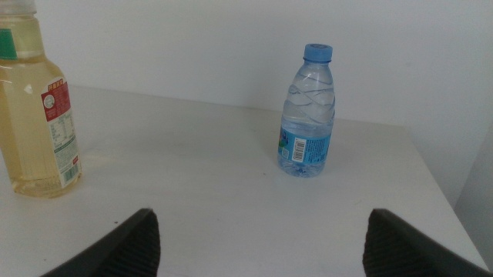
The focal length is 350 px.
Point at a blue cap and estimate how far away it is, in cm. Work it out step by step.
Pixel: (317, 51)
Edges: (304, 53), (331, 53)
Span in pixels = 331 − 304 = 27 px
Real span ≈ 2.9 cm
Depth = focal length × real span ÷ span in pixels = 350 × 2.9 ÷ 27 = 37.6 cm
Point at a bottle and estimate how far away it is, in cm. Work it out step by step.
Pixel: (306, 120)
Edges: (297, 175), (320, 44)
Span in pixels = √((320 − 297)² + (175 − 44)²) = 133 px
Real span ≈ 16.9 cm
Depth = focal length × real span ÷ span in pixels = 350 × 16.9 ÷ 133 = 44.5 cm
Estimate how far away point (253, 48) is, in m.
0.61
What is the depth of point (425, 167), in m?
0.52
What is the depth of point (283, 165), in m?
0.47
